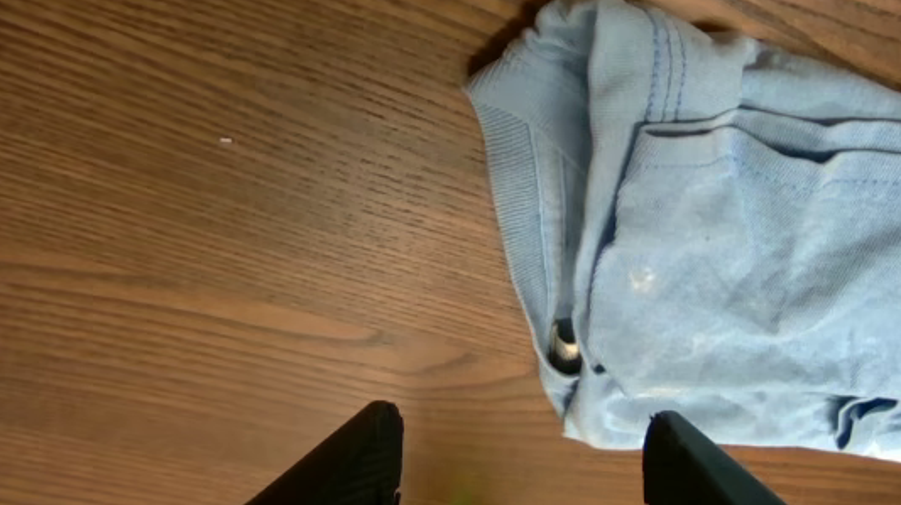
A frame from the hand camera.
the cloth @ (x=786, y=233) lateral displacement from the fingertips: right: 84 mm
the cloth depth along approach from the gripper tips: 88 mm
